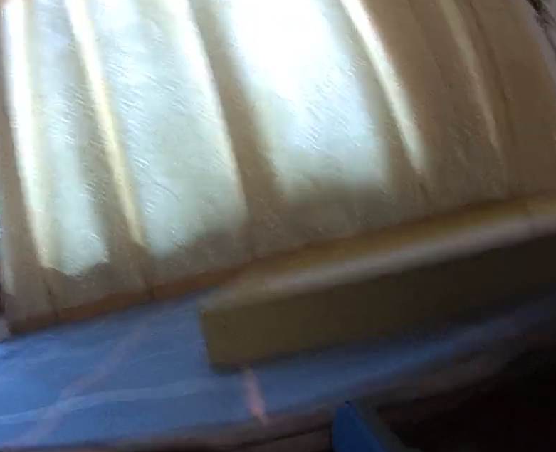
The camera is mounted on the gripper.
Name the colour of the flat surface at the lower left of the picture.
Blue
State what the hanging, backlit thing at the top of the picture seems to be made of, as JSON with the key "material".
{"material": "fabric"}
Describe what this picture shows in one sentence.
A tilted, blurry view shows a long yellowish block lying on a blue surface with pale lines, in front of a hanging cream curtain lit from behind.
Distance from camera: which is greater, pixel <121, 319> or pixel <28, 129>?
That's pixel <28, 129>.
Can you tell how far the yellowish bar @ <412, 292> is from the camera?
I'd estimate 206 millimetres.
